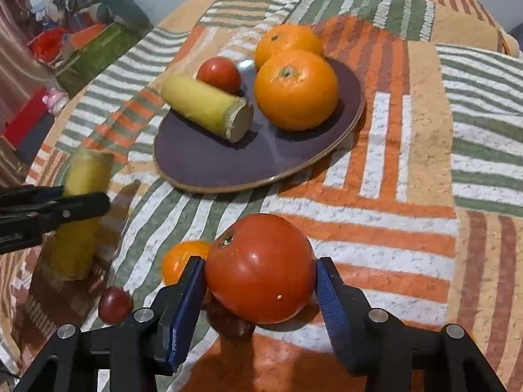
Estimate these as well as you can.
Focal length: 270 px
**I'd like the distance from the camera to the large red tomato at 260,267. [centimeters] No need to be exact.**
10 centimeters.

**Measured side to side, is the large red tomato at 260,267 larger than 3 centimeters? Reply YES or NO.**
YES.

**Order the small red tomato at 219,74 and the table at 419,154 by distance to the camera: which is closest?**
The table.

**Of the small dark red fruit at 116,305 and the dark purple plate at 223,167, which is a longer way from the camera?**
The dark purple plate.

